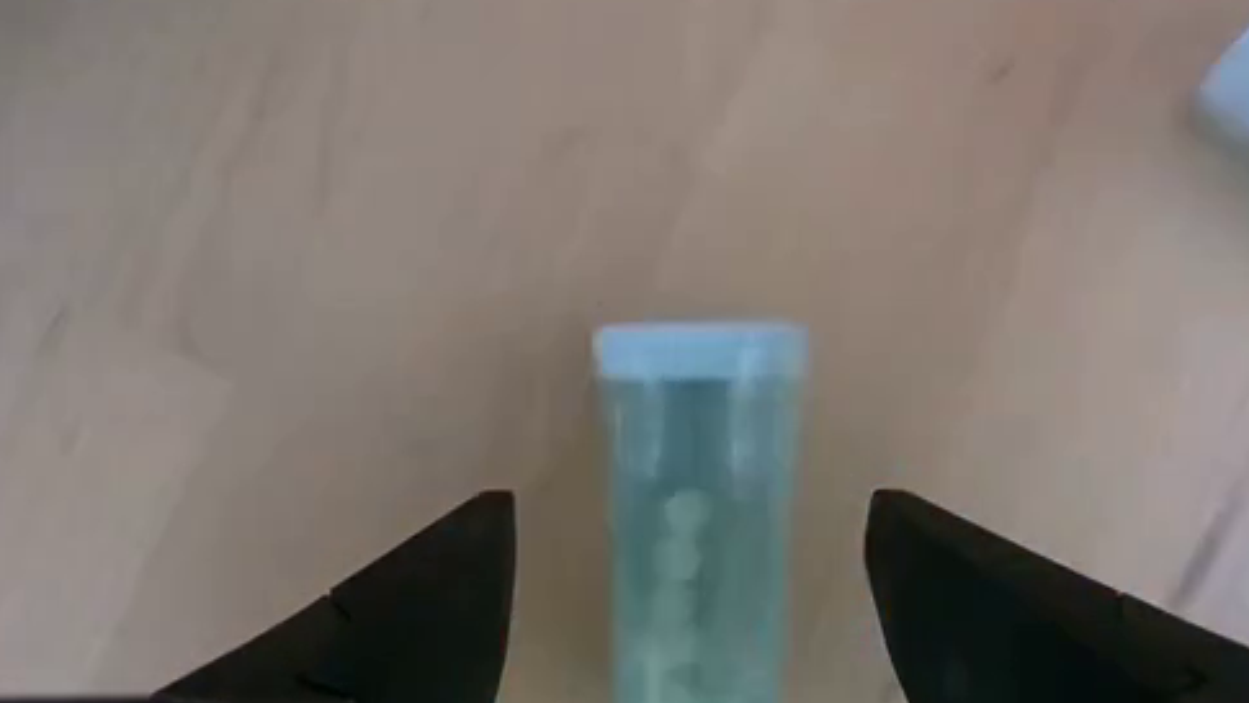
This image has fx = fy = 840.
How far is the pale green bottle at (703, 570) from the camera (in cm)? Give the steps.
Physical size ~ 2.7 cm
Opposite edges: (614, 570), (786, 570)
Size in the image = 786 - 614 = 172 px
Distance from the camera = focal length * physical size / size in the image = 840 * 2.7 / 172 = 13.2 cm
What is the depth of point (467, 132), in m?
0.127
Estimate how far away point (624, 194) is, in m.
0.129
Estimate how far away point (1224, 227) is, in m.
0.136
